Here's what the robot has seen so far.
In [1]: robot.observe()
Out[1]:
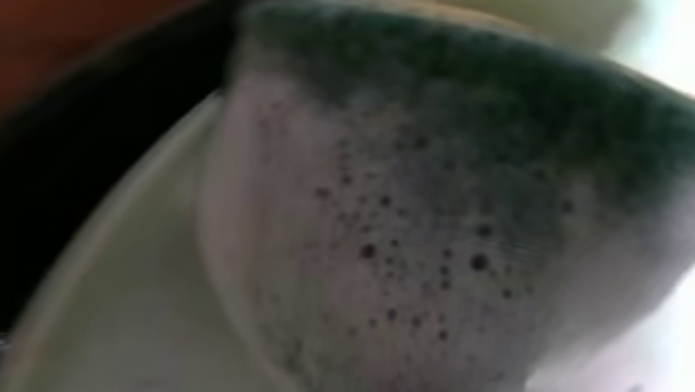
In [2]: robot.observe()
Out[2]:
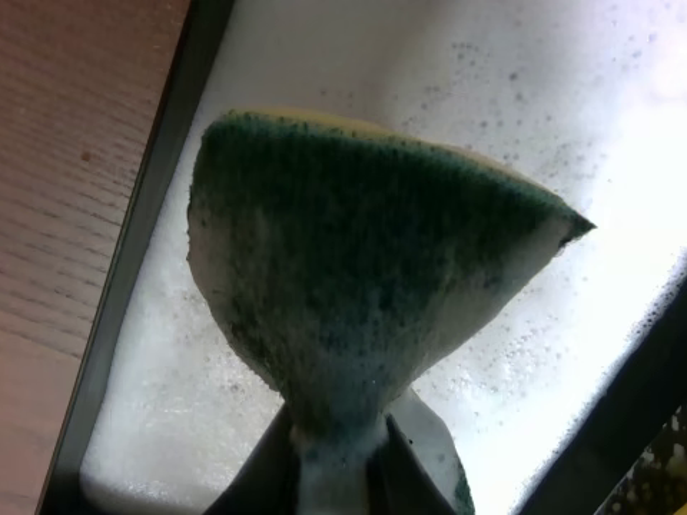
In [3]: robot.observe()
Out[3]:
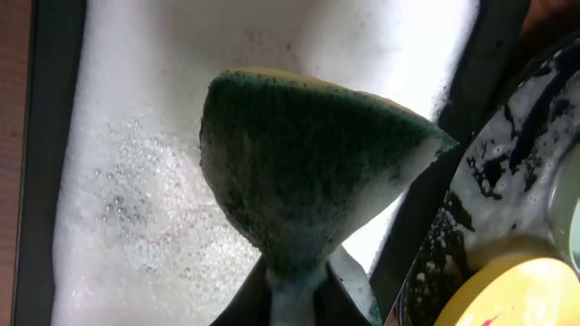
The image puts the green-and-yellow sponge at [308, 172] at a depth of 2.8 inches.
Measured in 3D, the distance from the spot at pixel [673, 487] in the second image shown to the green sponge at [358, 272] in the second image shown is 10.2 inches.
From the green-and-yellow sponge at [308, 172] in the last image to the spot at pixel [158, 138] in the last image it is 4.0 inches.
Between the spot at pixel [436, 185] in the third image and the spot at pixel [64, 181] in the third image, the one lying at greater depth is the spot at pixel [436, 185] in the third image.
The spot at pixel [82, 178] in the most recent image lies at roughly 5.6 inches from the camera.
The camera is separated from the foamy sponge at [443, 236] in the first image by 3.0 inches.
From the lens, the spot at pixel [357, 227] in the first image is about 3.0 inches away.
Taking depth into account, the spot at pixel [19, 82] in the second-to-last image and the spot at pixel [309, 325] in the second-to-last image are 4.8 inches apart.
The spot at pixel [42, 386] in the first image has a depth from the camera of 3.8 inches.
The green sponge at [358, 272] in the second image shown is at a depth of 2.8 inches.
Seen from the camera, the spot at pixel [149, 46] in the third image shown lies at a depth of 5.2 inches.
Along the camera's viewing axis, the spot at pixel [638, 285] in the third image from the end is 3.3 inches out.
